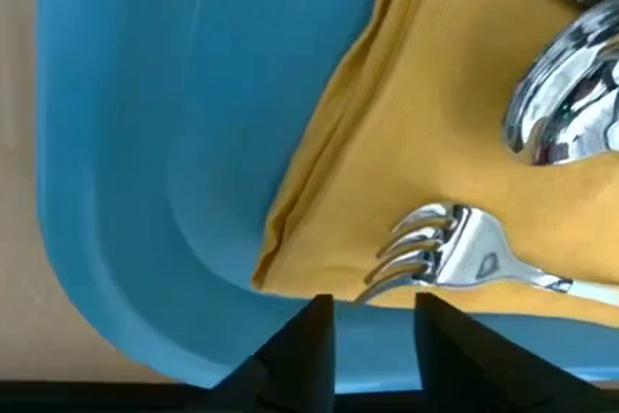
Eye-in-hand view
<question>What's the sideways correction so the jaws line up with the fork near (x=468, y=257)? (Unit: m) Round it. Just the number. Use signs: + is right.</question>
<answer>+0.03</answer>
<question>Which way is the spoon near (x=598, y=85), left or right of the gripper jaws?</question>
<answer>right</answer>
